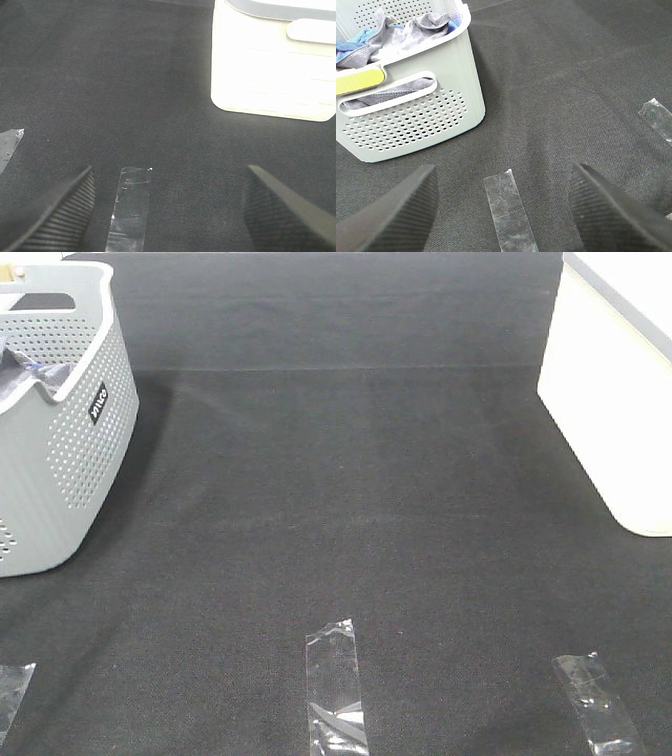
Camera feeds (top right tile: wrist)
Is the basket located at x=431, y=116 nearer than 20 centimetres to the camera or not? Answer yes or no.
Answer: No.
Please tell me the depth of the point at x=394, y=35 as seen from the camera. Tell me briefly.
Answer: 54.0 centimetres from the camera.
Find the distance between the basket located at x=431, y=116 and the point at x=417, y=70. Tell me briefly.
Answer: Close to 8.8 centimetres.
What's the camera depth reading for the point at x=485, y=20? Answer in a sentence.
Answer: It's about 68.7 centimetres away.
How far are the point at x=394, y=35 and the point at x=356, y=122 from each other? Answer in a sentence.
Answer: I get 25.9 centimetres.
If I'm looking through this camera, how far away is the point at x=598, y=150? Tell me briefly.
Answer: Roughly 40.0 centimetres from the viewpoint.
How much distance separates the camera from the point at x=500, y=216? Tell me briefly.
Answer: Depth: 35.5 centimetres.
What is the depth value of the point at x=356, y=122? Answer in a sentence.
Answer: I'd estimate 35.0 centimetres.
